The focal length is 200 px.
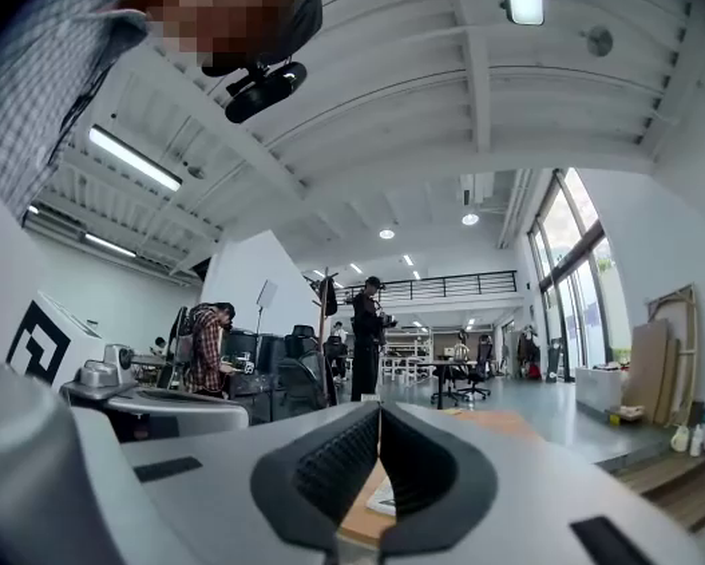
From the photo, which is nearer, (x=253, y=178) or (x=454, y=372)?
(x=253, y=178)

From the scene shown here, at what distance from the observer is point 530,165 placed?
128.1 cm

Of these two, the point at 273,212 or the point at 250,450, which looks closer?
the point at 250,450

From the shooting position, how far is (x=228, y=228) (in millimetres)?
3100

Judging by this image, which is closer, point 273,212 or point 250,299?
point 273,212

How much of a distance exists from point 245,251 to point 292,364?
3099mm

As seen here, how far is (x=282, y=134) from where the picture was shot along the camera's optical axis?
168.2cm

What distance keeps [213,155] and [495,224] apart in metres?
6.636

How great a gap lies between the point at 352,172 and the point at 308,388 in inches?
78.54

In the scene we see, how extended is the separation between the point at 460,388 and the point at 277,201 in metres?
4.087

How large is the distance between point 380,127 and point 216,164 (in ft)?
5.848

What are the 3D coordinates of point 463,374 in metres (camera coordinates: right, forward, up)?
(1.745, 2.707, -1.447)

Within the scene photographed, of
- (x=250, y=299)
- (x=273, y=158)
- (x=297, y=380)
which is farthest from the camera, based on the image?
(x=250, y=299)

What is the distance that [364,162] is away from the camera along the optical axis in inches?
76.53

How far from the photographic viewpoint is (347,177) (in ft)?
6.602

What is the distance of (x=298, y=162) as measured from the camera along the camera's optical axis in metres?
2.020

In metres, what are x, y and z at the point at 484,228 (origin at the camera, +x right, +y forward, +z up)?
(3.905, 5.250, 1.719)

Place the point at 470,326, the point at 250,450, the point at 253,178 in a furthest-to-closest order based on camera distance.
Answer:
the point at 470,326 → the point at 253,178 → the point at 250,450

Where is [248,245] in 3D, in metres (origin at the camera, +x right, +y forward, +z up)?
(-1.957, 3.661, 0.706)

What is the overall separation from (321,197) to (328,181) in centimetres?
19.5

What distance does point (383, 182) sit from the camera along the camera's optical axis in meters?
1.850

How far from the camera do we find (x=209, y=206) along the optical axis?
8.614ft

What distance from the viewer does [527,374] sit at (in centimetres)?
362.7
